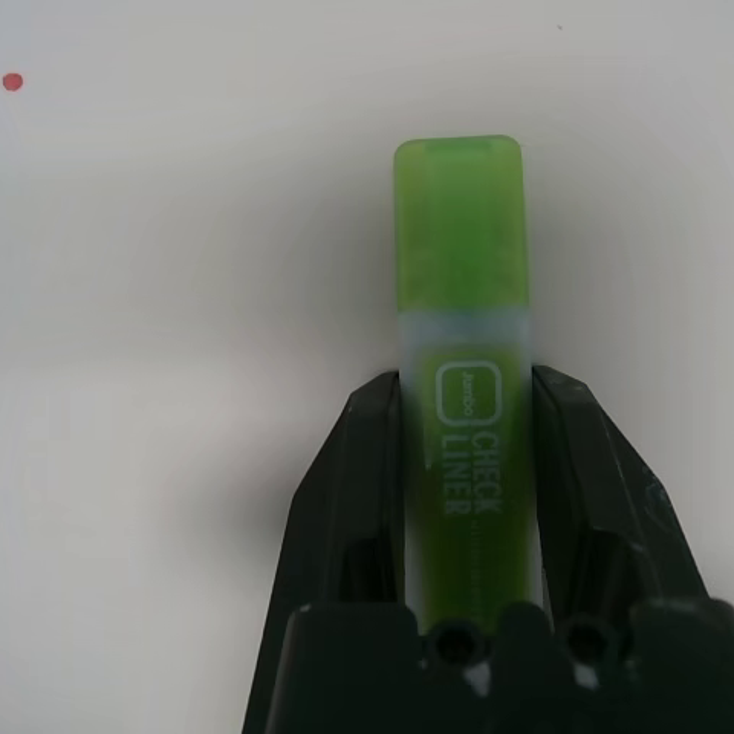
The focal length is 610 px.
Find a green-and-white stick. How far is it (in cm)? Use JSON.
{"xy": [461, 352], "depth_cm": 10.7}
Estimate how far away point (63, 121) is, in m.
0.130
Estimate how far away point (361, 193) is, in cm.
12.5
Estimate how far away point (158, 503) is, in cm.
12.3
